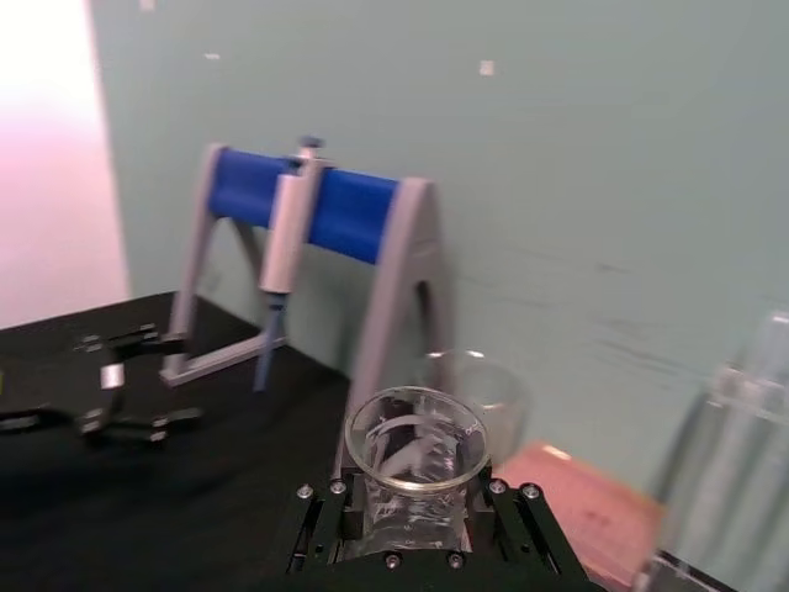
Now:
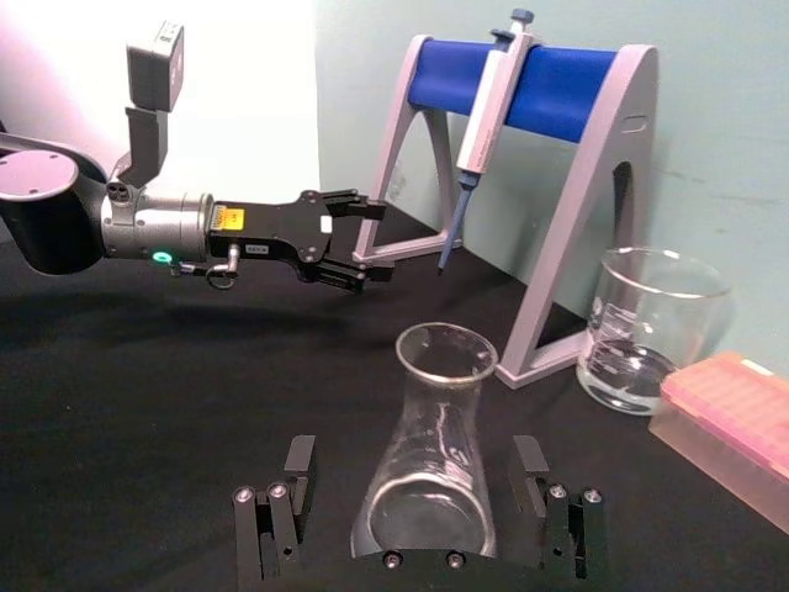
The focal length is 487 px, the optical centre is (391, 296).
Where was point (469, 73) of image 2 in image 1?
[267, 189]
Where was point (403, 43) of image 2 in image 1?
[203, 141]
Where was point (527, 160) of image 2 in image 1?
[338, 262]
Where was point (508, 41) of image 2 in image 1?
[300, 166]
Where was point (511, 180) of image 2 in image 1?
[325, 280]
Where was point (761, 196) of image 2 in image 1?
[537, 300]
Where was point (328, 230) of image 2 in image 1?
[113, 382]
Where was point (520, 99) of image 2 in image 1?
[320, 218]
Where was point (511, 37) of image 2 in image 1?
[302, 162]
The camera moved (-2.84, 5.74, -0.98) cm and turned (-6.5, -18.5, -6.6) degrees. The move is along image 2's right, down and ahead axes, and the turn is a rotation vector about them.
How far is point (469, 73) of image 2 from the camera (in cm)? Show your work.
In image 1: (267, 189)
Lens distortion: small
With the camera's turn undone = (267, 189) rotated by (6.5, 18.5, 6.6) degrees = (442, 128)
Disparity in y = 128 - 73 = 55 px
Pixels from centre = 128 - 296 = -168 px
Depth = (focal length × move down - pixels from centre × move ahead) / disparity = (487 × 5.74 - (-168) × (-0.98)) / 55 = (2795.38 - 164.64) / 55 = 2630.74 / 55 = 47.8 cm
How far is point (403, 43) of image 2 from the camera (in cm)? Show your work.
In image 1: (203, 141)
Lens distortion: small
With the camera's turn undone = (203, 141) rotated by (6.5, 18.5, 6.6) degrees = (386, 78)
Disparity in y = 78 - 43 = 35 px
Pixels from centre = 78 - 296 = -218 px
Depth = (focal length × move down - pixels from centre × move ahead) / disparity = (487 × 5.74 - (-218) × (-0.98)) / 35 = (2795.38 - 213.64) / 35 = 2581.74 / 35 = 73.8 cm
